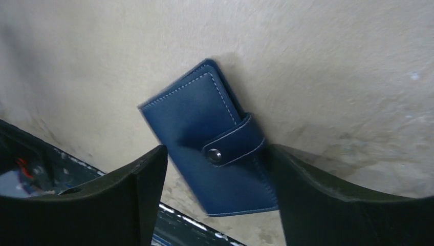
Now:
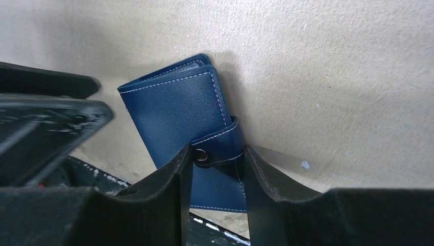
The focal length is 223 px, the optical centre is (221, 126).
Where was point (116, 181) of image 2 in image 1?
[80, 161]
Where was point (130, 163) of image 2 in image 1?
[87, 145]
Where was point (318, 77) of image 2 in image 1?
[179, 70]
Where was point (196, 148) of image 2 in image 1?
moved
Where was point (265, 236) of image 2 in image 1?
on the gripper
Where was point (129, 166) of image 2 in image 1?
[86, 148]
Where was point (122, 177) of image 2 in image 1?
[83, 158]
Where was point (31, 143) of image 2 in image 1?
out of view
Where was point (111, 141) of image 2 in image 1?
[72, 127]
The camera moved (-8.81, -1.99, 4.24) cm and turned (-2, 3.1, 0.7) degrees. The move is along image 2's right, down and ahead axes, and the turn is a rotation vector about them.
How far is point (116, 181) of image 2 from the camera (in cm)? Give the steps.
Same point in image 1: (80, 161)
Lens distortion: small
Corrected for the turn = (80, 161) rotated by (2, -3.1, -0.7) degrees = (64, 156)
Shift in x = 64 - 116 = -52 px
Pixels from centre = 64 - 221 = -157 px
Depth = (focal length · move right - pixels from centre · move ahead) / shift = (223 · (-8.81) - (-157) · 4.24) / (-52) = (-1964.63 - (-665.68)) / (-52) = -1298.95 / (-52) = 25.0 cm
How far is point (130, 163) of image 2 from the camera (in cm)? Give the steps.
Same point in image 1: (87, 145)
Lens distortion: small
Corrected for the turn = (87, 145) rotated by (2, -3.1, -0.7) degrees = (71, 139)
Shift in x = 71 - 130 = -59 px
Pixels from centre = 71 - 221 = -150 px
Depth = (focal length · move right - pixels from centre · move ahead) / shift = (223 · (-8.81) - (-150) · 4.24) / (-59) = (-1964.63 - (-636)) / (-59) = -1328.63 / (-59) = 22.5 cm
